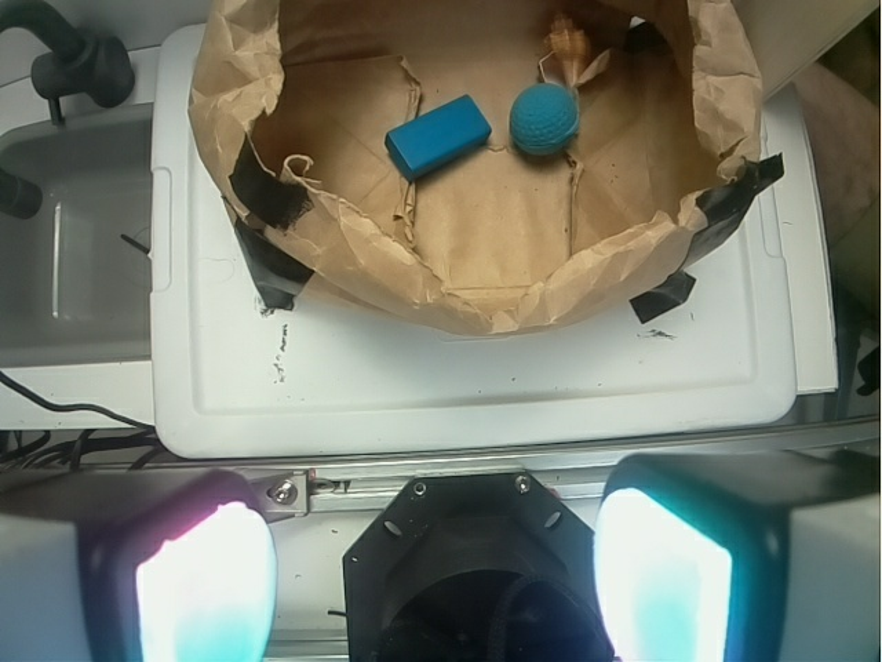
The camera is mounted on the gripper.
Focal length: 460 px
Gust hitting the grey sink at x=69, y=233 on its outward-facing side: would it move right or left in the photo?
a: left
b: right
b
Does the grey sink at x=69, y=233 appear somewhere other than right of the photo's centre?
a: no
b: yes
b
